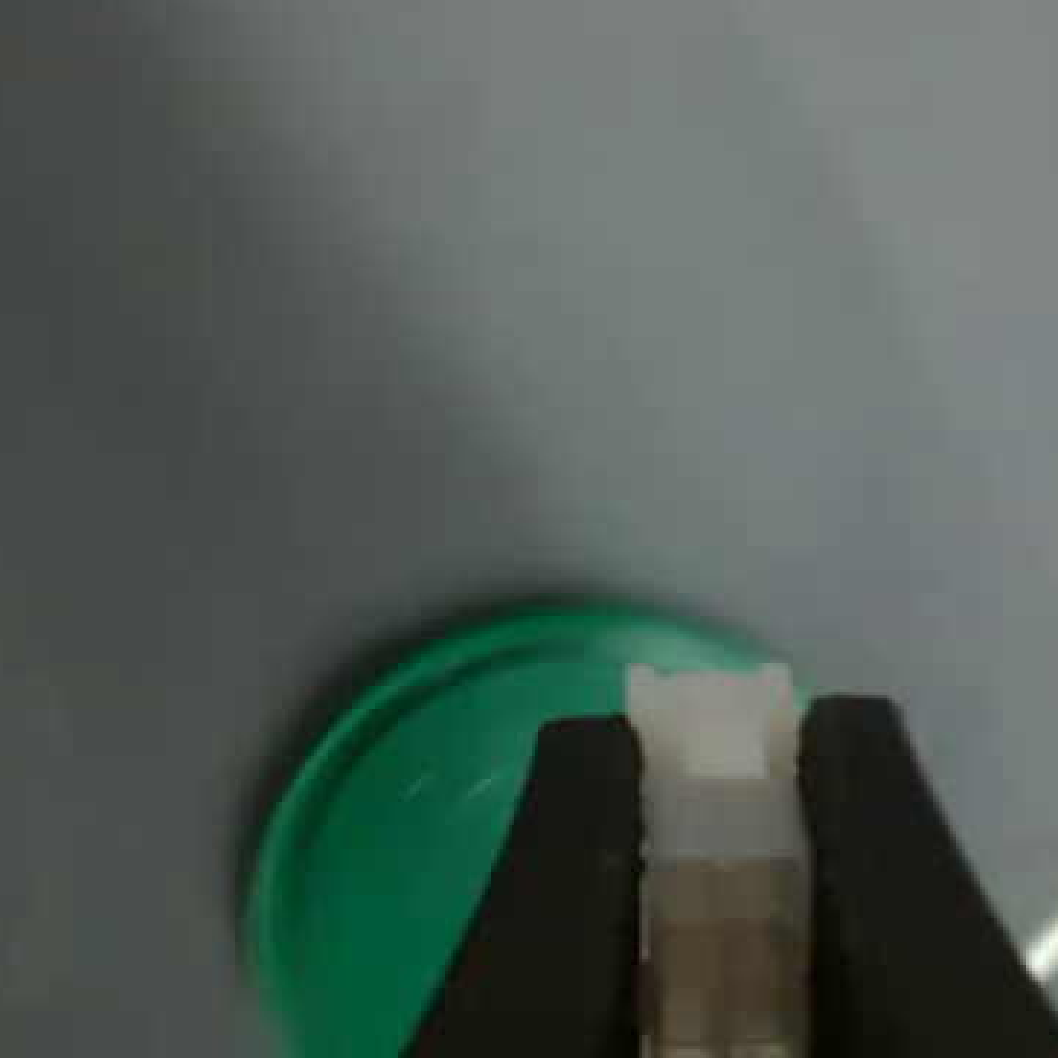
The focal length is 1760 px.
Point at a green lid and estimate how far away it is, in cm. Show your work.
Pixel: (414, 826)
Opposite edges: (265, 996), (621, 612)
Apparent size = √((621 − 265)² + (996 − 612)²) = 524 px
True size ≈ 6.8 cm
Depth = focal length × true size ÷ apparent size = 1760 × 6.8 ÷ 524 = 22.8 cm
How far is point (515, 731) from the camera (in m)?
0.225
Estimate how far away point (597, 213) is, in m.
0.213
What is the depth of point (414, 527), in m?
0.219
